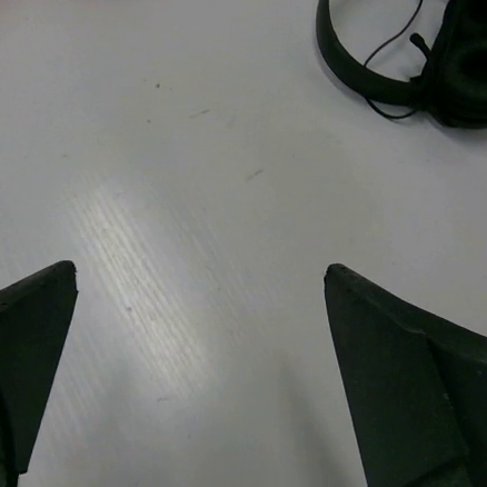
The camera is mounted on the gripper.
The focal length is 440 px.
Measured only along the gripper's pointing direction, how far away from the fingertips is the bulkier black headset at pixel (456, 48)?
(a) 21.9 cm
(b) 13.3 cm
a
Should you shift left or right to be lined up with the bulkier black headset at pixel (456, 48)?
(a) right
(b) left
a
